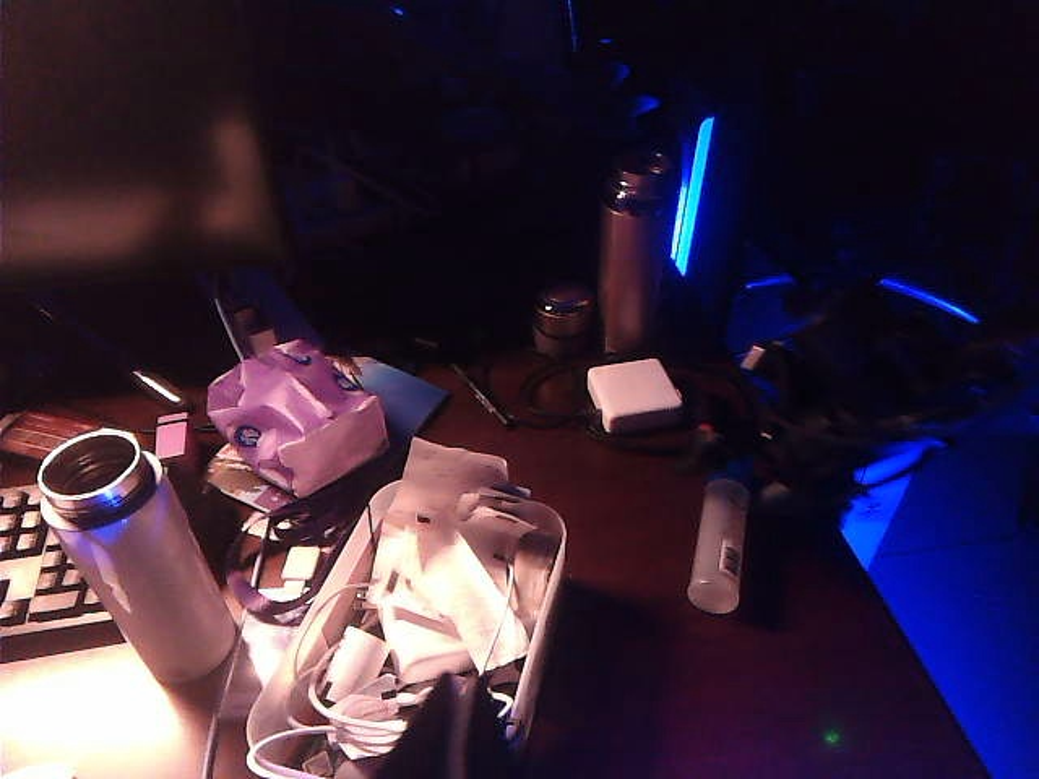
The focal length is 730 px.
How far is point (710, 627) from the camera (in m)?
0.567
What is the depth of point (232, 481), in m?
0.674
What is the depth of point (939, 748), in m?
0.498
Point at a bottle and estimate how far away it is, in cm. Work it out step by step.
Location: (716, 575)
Opposite edges: (697, 541), (742, 546)
Apparent size = √((742 - 697)² + (546 - 541)²) = 45 px
True size ≈ 3.5 cm
Depth = focal length · true size / apparent size = 730 · 3.5 / 45 = 56.8 cm
